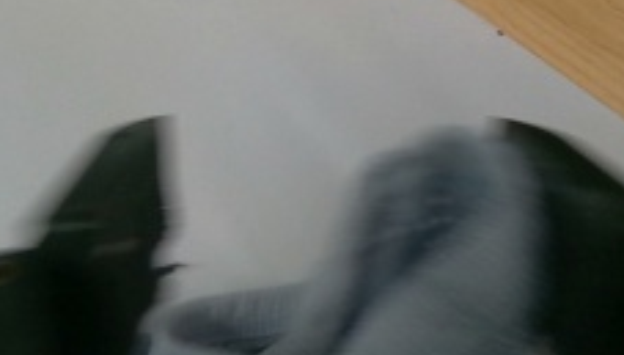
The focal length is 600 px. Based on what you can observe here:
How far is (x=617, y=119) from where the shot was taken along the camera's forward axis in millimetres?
220

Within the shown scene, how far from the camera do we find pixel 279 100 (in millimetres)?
238

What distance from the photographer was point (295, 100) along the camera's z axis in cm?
23.7

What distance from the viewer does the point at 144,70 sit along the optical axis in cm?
25.3

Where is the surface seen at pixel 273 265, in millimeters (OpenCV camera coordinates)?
(-13, 29, 203)

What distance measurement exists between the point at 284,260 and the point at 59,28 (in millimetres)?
163

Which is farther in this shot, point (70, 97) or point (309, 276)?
point (70, 97)

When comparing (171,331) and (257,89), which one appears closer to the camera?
(171,331)

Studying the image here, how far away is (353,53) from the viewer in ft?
0.81

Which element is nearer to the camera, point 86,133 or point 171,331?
point 171,331

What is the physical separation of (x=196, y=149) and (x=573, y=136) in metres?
0.14

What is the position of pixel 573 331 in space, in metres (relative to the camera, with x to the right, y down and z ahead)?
(0.032, 0.019, 0.078)

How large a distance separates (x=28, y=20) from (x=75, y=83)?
5.5 cm

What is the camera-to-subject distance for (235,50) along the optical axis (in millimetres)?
254

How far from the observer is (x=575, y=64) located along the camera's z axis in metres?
0.26

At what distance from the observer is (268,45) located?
0.830 ft

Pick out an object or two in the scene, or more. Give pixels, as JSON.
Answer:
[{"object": "ribbed cloth", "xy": [416, 284]}]

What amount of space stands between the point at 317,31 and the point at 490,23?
0.07m
